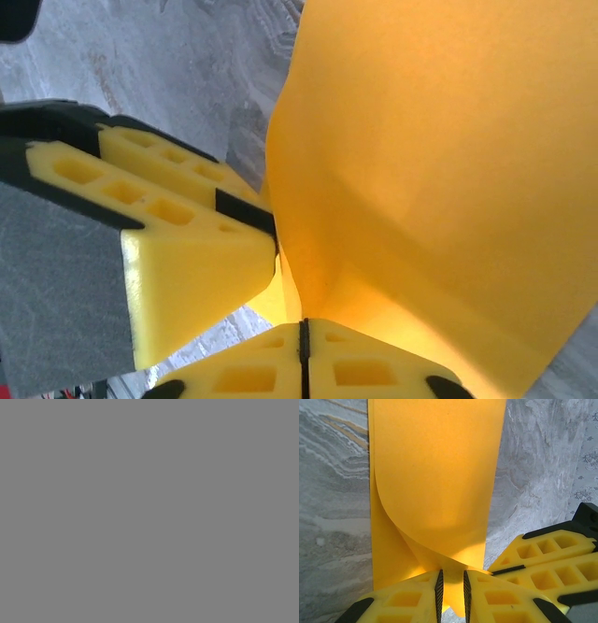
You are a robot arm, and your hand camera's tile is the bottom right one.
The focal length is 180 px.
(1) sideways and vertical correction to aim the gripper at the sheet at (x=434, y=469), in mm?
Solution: Left 10mm, up 51mm.
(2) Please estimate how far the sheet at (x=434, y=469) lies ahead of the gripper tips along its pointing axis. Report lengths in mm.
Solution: Approx. 25mm.
